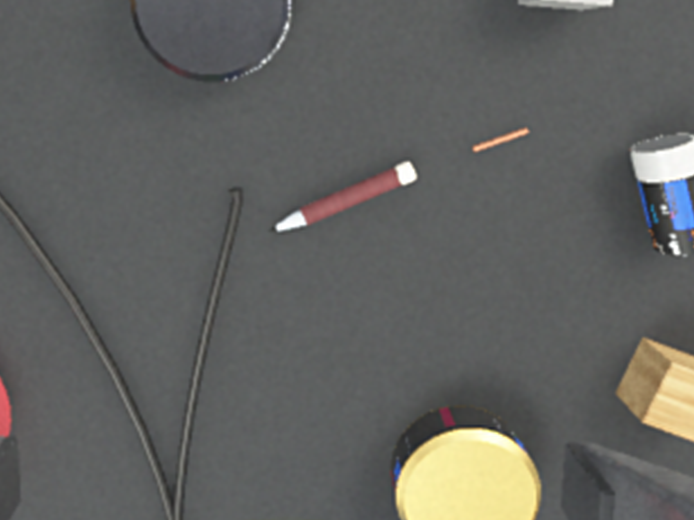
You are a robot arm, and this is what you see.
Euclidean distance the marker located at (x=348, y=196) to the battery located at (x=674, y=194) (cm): 18
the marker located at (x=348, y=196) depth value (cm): 39
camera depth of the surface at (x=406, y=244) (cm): 41
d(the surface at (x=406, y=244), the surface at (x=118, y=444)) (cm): 23
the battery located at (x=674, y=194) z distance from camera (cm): 38
